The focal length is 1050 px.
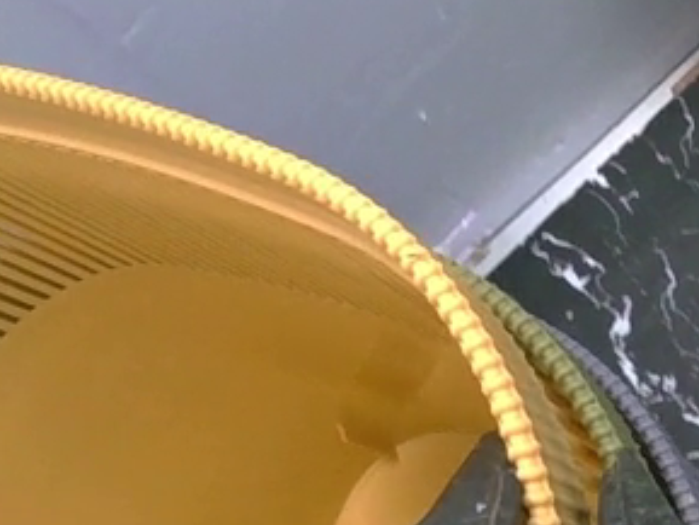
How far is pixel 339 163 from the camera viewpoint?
1.689 ft

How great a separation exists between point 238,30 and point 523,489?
35.1 centimetres

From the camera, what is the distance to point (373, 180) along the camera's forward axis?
1.742 ft

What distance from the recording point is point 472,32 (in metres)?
0.492

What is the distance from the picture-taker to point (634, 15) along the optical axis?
0.530 metres

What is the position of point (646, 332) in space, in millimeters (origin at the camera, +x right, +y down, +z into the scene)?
(151, 35, 516)

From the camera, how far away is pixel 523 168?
1.869ft

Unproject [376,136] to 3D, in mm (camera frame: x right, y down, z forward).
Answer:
(15, -60, 514)

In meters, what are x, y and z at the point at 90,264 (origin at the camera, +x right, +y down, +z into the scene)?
(-0.052, 0.001, 0.233)

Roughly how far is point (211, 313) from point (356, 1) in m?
0.255

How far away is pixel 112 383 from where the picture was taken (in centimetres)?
23.8

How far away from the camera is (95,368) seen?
23.7cm

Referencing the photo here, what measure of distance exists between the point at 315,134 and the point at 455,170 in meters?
0.091

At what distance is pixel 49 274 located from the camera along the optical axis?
23.3 cm

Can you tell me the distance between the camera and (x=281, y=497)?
0.249 m
